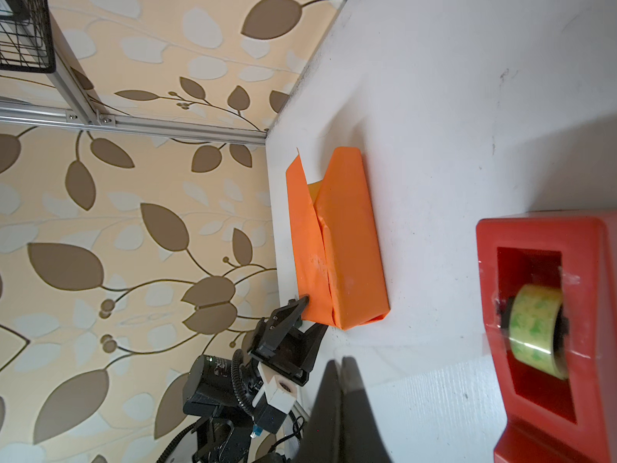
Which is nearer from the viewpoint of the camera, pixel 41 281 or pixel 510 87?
pixel 510 87

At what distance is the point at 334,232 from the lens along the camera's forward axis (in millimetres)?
312

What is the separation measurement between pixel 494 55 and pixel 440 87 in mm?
51

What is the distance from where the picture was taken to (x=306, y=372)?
0.402m

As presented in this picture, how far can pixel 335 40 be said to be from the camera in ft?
1.310

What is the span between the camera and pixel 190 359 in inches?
30.19

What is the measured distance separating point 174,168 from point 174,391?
0.568 metres

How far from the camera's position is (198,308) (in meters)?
0.784

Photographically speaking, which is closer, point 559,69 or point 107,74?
point 559,69

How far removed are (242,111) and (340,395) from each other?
2.511ft

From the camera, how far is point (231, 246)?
83.3cm

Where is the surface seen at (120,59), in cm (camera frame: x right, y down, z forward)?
(-34.5, -30.1, 52.3)

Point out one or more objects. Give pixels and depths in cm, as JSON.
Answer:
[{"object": "dispenser", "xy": [602, 320], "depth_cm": 9.5}]

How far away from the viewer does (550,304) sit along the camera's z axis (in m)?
0.109

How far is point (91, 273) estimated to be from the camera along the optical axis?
27.70 inches

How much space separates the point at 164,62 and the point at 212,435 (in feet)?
2.052

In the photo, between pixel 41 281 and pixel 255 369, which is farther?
pixel 41 281

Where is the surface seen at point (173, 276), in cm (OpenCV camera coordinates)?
(-36.3, 11.5, 76.7)
